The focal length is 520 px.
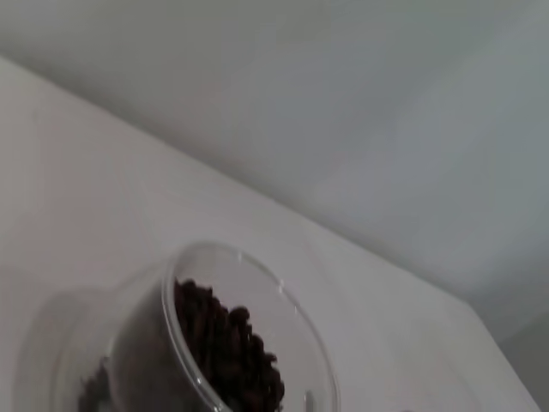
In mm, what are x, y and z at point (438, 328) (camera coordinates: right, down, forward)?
(214, 151, 663)

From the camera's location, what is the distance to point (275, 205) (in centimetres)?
51.3

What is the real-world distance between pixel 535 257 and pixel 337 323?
21.31 inches

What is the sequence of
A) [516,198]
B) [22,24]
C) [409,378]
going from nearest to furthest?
[22,24]
[409,378]
[516,198]

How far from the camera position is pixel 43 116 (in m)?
0.321

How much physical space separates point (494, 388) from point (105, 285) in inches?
23.06

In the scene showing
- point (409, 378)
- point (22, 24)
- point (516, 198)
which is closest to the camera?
point (22, 24)

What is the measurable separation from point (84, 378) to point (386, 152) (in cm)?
39.8

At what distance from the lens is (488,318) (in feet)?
3.168

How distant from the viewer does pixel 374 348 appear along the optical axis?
1.541 ft

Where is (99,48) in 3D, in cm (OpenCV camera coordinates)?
(-11.6, -11.0, 36.1)

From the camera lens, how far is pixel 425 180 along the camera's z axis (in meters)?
0.599

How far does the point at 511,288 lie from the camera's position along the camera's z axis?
90.4 cm

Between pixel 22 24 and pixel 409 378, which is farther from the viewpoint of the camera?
pixel 409 378

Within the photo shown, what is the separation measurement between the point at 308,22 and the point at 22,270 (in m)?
0.273

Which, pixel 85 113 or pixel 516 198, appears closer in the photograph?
pixel 85 113

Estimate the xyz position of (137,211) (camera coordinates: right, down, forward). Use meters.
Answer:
(-0.082, 0.002, 0.328)

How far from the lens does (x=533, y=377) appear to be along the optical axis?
0.993 m

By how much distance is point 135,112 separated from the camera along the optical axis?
1.342 feet

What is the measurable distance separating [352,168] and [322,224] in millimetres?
86

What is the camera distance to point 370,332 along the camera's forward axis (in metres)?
0.486

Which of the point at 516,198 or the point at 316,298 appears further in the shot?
the point at 516,198

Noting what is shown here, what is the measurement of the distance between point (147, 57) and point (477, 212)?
1.599ft
